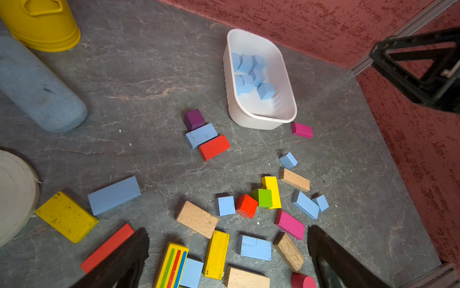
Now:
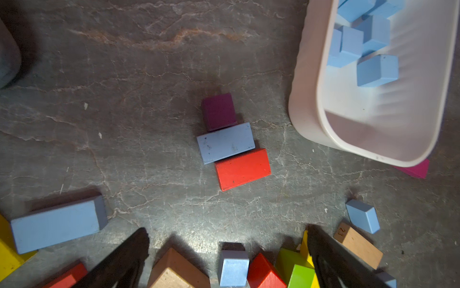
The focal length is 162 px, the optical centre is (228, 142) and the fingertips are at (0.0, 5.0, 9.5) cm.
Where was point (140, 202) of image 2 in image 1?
[159, 178]
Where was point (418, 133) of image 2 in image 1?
[290, 109]
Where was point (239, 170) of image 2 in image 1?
[213, 147]
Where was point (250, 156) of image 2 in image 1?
[216, 139]
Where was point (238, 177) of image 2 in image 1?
[213, 150]
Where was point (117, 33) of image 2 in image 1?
[132, 94]
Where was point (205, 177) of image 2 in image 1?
[194, 157]
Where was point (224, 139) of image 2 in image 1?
[200, 132]
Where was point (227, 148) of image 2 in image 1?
[203, 137]
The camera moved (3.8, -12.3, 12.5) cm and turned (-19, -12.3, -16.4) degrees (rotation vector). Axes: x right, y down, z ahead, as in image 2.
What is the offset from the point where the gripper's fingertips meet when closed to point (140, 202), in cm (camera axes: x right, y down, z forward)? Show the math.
In image 1: (159, 178)
Lens distortion: small
Without the rotation = (159, 178) rotated by (19, 12.3, 16.4) degrees = (198, 109)
Disparity in y = 109 − 202 = -93 px
Pixels from centre = 109 − 142 = -33 px
Depth = (focal length × move down − pixels from centre × move ahead) / disparity = (162 × (-12.3) − (-33) × 12.5) / (-93) = (-1992.6 − (-412.5)) / (-93) = -1580.1 / (-93) = 17.0 cm
Right of the camera ≈ -9.3 cm
Down from the camera ≈ 5.8 cm
From the fingertips = (right, down, depth) − fingertips = (-9.3, 5.8, 17.0) − (0.0, 5.0, 9.5) = (-9.3, 0.8, 7.5) cm
Between the fingers? no
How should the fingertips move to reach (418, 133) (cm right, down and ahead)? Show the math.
In image 1: (290, 109)
Lens distortion: small, but non-square pixels can throw off triangulation
Depth ≈ 18.4 cm
Right of the camera ≈ 21.8 cm
Down from the camera ≈ -1.0 cm
From the fingertips = (right, down, depth) − fingertips = (21.8, -1.0, 18.4) − (0.0, 5.0, 9.5) = (21.8, -6.0, 8.9) cm
Between the fingers? no
